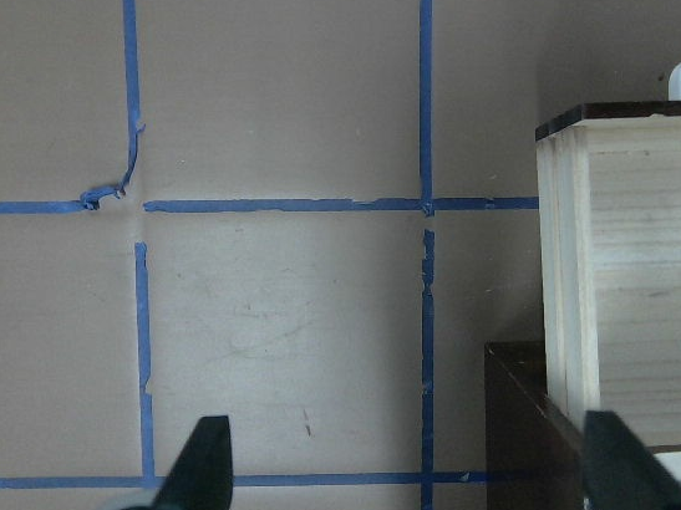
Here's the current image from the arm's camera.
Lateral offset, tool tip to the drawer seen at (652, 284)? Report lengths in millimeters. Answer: Right by 180mm
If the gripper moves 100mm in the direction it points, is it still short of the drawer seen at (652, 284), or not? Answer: Yep
